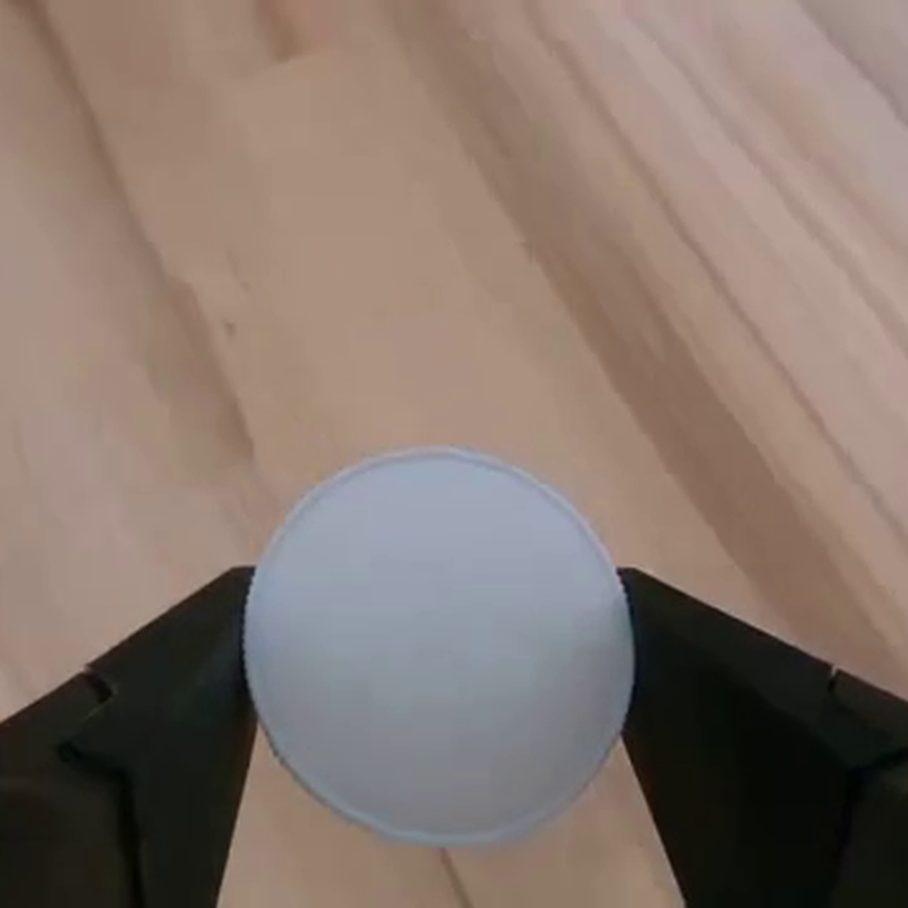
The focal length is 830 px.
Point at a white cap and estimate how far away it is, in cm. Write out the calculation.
Position in the image: (435, 634)
Opposite edges: (438, 450), (438, 843)
Size in pixels = 843 - 450 = 393 px
True size ≈ 4.1 cm
Distance = focal length · true size / size in pixels = 830 · 4.1 / 393 = 8.7 cm
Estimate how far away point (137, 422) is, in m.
0.253
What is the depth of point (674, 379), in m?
0.254
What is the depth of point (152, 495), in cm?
24.6
